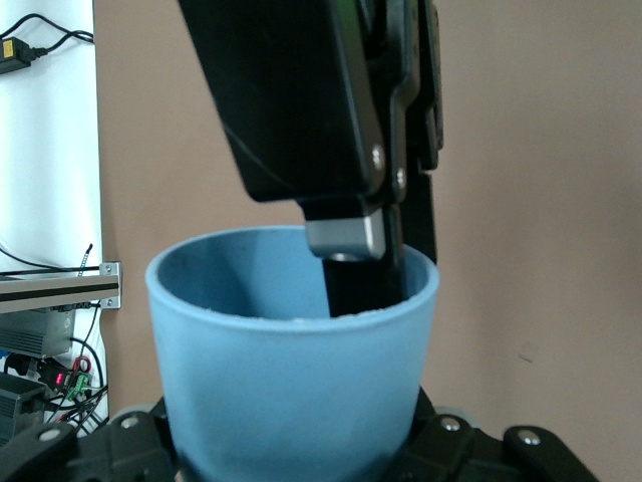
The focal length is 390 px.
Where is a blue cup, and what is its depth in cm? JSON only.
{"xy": [284, 392], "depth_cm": 8.1}
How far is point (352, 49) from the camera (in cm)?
7.8
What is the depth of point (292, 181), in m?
0.09
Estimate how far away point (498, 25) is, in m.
0.54
